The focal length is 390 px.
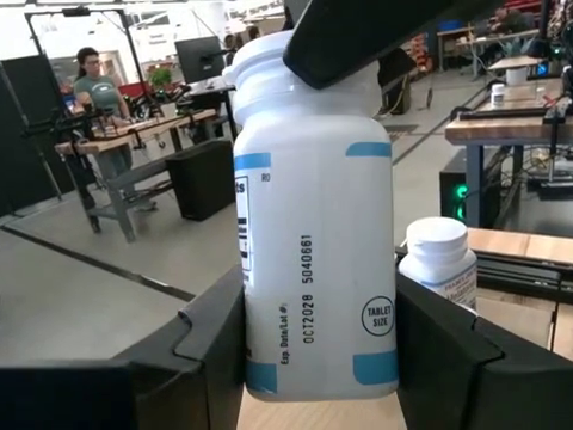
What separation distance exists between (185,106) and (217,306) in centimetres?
395.3

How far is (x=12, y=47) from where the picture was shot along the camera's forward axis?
4.199 metres

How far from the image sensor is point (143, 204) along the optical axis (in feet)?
13.696

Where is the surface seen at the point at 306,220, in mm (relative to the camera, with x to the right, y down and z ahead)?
(4, 1, 80)

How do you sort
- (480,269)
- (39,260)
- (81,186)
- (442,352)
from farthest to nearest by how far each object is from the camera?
1. (81,186)
2. (39,260)
3. (480,269)
4. (442,352)

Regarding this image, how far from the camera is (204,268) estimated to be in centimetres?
264.5

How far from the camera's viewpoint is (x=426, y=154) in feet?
13.024

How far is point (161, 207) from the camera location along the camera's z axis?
409.0 centimetres

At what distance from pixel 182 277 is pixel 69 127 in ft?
6.224

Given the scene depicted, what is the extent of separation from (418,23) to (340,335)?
6.9 centimetres

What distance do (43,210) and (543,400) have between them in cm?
552.4

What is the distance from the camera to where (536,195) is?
2.366 metres

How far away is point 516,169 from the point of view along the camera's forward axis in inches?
93.98

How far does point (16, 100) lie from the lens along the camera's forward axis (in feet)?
13.825

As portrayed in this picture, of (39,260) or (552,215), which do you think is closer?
(552,215)

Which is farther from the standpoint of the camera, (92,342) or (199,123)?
(199,123)

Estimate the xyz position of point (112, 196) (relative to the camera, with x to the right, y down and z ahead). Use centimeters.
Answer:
(-152.7, -16.2, 338.4)
